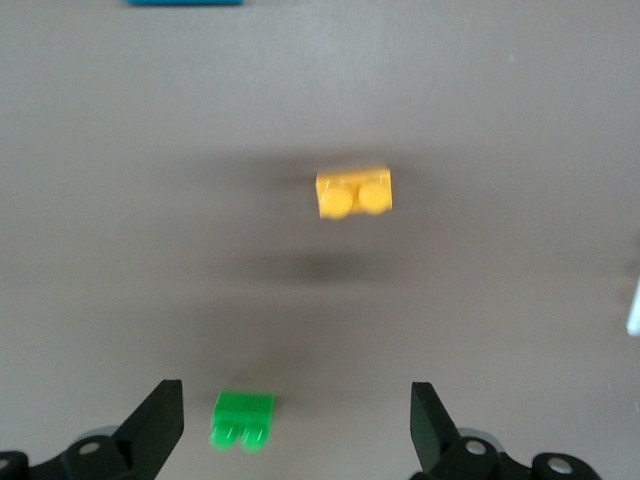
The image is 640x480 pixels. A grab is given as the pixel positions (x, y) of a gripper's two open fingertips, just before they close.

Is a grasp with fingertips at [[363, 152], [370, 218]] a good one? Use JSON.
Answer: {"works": true}

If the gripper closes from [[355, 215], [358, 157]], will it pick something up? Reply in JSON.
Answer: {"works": true}

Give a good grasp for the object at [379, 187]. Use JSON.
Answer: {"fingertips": [[350, 159], [356, 215]]}

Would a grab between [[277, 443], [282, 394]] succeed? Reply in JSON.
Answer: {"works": false, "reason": "slips"}

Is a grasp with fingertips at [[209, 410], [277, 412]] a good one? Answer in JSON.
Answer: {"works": true}

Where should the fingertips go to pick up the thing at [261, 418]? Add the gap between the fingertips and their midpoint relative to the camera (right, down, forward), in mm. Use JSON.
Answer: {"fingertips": [[207, 414], [279, 417]], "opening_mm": 79, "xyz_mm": [-88, 191, 429]}

